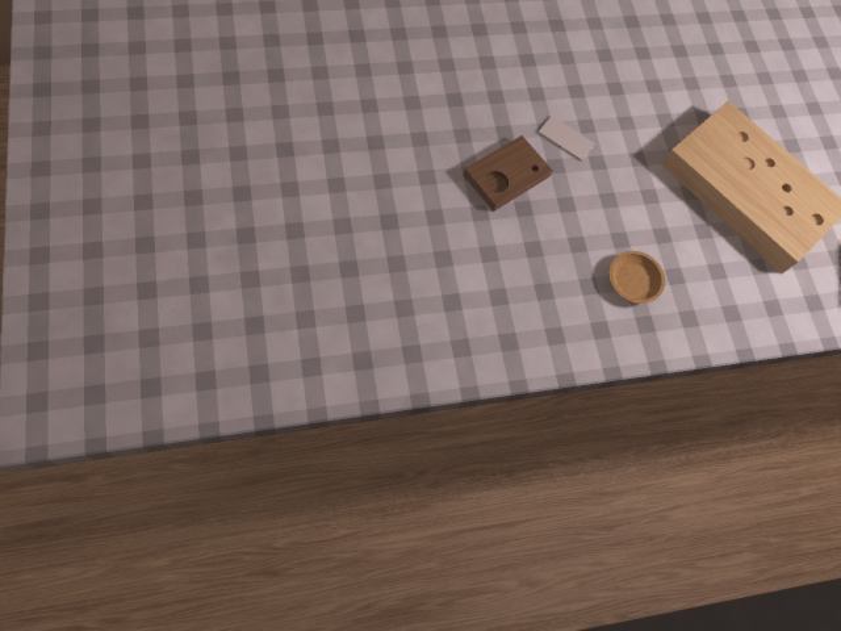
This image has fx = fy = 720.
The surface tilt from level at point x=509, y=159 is 0°.
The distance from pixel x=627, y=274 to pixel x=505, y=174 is 7 inches.
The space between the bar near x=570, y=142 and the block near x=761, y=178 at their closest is 3 inches.
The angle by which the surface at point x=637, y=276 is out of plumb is 90°.
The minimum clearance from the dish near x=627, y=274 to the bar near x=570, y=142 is 5 inches.
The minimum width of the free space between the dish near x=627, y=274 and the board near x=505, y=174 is 5 inches.
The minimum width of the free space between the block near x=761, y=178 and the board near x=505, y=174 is 6 inches.
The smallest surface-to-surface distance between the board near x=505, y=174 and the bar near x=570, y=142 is 1 inch.
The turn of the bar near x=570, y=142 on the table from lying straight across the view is 36°.
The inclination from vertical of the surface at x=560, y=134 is 89°.
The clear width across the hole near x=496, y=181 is 1 inch.
